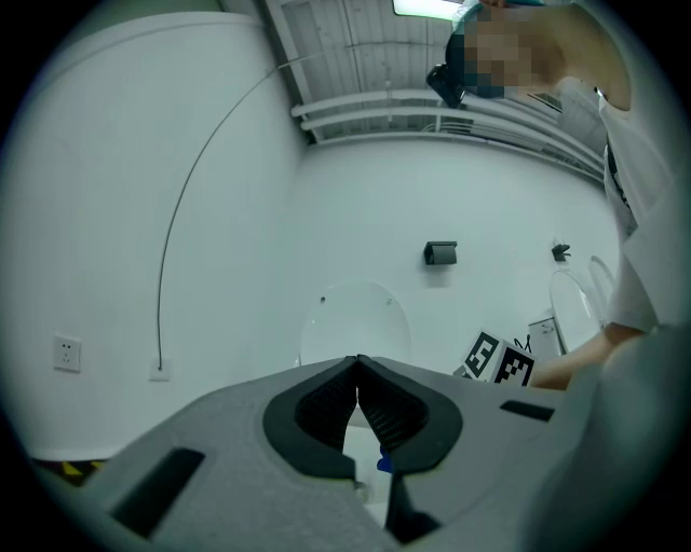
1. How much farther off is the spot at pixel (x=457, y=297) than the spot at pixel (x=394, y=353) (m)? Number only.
0.286
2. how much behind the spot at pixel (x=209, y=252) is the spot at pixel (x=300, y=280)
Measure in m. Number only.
0.378
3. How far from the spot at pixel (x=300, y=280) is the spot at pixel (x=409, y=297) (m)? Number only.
0.656
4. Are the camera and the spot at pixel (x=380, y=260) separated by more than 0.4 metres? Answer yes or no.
Yes.
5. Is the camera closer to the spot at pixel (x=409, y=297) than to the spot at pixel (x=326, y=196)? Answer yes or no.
Yes.
